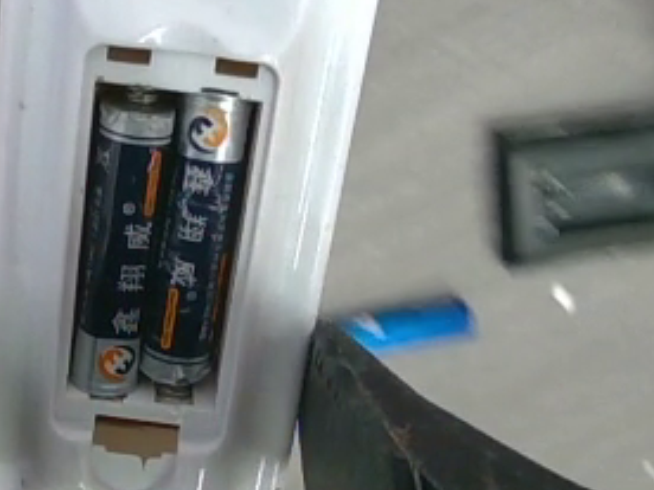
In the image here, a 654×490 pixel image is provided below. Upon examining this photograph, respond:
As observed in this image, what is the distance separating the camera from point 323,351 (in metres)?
0.130

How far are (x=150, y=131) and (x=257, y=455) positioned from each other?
0.051 metres

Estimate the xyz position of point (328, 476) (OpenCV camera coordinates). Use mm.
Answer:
(0, 30, 122)

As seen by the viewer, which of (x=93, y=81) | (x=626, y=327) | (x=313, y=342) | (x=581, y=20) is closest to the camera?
(x=93, y=81)

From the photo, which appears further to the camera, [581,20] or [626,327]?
[626,327]

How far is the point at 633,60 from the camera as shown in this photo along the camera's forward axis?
0.267 meters

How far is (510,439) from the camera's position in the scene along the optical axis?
0.287m

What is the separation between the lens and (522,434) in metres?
0.287

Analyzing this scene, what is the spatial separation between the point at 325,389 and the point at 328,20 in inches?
1.86

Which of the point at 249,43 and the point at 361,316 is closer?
the point at 249,43

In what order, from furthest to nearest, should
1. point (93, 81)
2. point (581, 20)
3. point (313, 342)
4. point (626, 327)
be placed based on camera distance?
point (626, 327) > point (581, 20) > point (313, 342) > point (93, 81)

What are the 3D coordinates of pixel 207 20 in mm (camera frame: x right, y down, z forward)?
(-15, -28, 113)

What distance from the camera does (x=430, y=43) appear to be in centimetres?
25.5

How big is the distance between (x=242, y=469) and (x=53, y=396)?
3.0 cm

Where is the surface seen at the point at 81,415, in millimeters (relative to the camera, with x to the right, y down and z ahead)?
(-34, 24, 128)

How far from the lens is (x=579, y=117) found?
26.7 cm

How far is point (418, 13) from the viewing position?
0.253 m

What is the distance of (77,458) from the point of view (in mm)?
130

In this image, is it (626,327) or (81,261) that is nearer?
(81,261)

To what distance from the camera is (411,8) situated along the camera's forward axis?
252mm

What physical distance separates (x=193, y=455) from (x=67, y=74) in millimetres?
57

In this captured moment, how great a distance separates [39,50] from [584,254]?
0.644 feet

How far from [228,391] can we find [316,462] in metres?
0.015
